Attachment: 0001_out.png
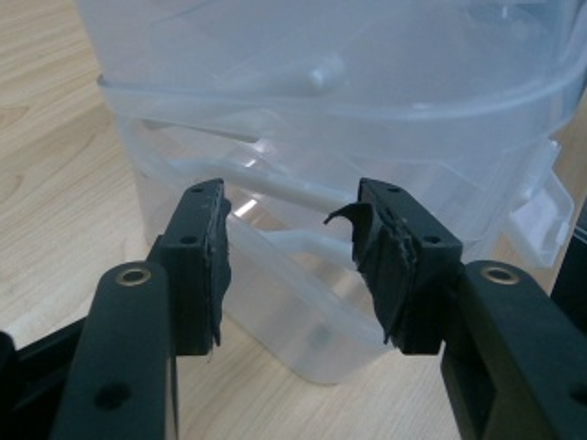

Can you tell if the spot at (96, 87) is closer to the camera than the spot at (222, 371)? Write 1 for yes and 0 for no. 0
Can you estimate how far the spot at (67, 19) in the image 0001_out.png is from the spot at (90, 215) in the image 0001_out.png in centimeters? 25.8 centimetres
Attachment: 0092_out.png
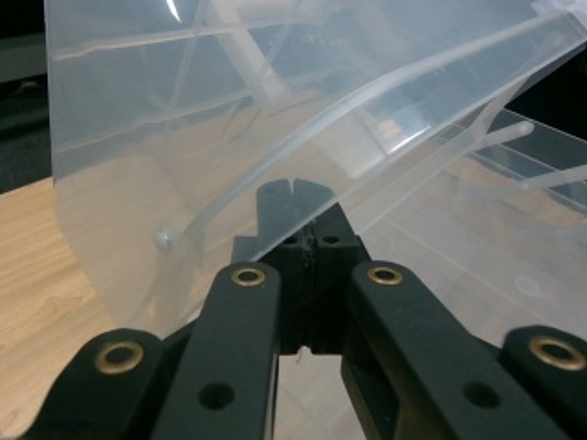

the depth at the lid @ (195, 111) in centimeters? 10.4 centimetres
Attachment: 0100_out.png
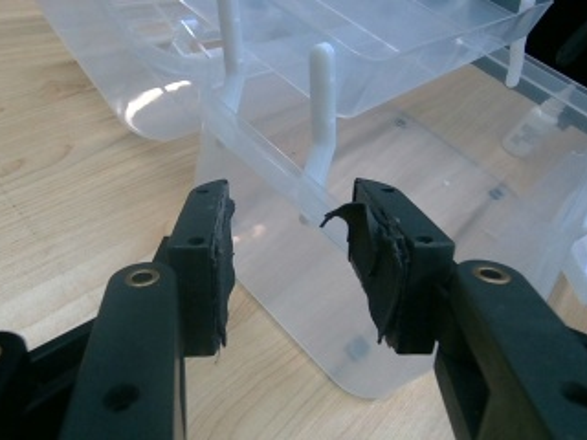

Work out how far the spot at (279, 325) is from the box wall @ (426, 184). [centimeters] 21.7 centimetres
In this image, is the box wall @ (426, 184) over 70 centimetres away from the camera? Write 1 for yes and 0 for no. 0
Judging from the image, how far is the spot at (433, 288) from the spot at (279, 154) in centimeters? 10.6 centimetres
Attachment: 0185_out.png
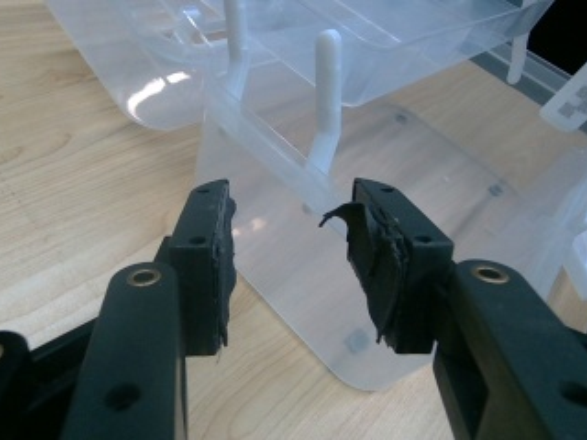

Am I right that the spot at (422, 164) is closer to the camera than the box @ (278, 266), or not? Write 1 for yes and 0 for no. 0
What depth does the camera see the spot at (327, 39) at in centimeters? 15.3 centimetres
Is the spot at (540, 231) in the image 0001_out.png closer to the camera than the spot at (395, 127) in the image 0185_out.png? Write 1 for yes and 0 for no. 1
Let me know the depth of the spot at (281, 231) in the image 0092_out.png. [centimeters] 8.8 centimetres
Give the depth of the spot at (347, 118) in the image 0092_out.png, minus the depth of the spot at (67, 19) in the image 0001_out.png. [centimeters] -30.8 centimetres
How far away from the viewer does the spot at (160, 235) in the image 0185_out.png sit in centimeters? 24.5 centimetres
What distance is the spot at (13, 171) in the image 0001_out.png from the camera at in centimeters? 27.8 centimetres
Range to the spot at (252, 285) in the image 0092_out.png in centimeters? 7.4 centimetres
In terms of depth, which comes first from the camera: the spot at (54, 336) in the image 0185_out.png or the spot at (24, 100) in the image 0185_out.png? the spot at (54, 336) in the image 0185_out.png
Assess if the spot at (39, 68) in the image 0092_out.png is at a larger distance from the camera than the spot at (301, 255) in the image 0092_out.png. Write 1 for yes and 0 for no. 1
